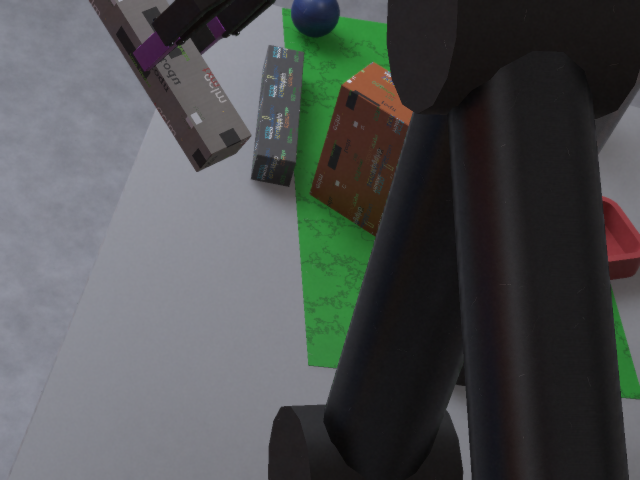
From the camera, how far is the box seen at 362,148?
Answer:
1.50 metres
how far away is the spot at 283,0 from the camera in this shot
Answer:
3.46 metres
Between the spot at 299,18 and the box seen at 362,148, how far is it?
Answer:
0.31 metres
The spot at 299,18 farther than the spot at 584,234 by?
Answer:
0.96 metres
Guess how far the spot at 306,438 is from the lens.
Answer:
1.04 metres
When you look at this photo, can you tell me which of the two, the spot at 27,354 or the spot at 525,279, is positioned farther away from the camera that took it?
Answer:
The spot at 27,354
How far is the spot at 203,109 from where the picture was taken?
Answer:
1.19 metres
